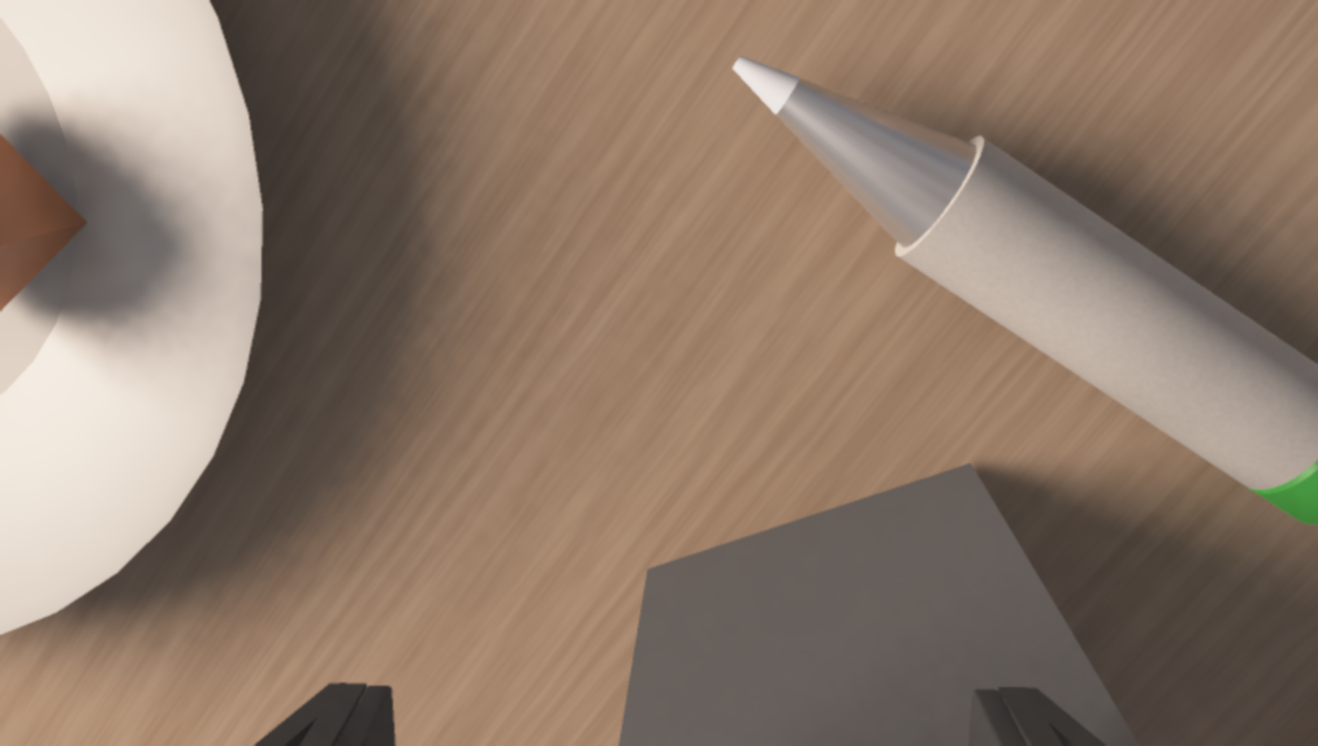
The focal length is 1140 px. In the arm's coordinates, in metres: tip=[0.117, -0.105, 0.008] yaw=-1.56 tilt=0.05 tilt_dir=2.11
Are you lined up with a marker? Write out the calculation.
Marker: at (1071, 286)
Spot straight below the gripper: (702, 437)
Offset right in the picture: about 0.046 m
Offset up in the picture: about 0.028 m
Picture right, in the arm's axes = (cos(yaw), sin(yaw)) = (cos(-1.56), sin(-1.56)) = (0.011, -1.000)
Picture up, in the arm's axes = (-sin(yaw), cos(yaw)) = (1.000, 0.011)
Move = offset right * picture right + offset up * picture up = 0.046 * (0.011, -1.000) + 0.028 * (1.000, 0.011) = (0.029, -0.046) m
New position = tip + move = (0.117, -0.105) + (0.029, -0.046) = (0.146, -0.151) m
Length of the move = sqrt(0.029^2 + (-0.046)^2) = 0.054 m
Lined up (within 0.02 m)? 0.054 >= 0.02, so no
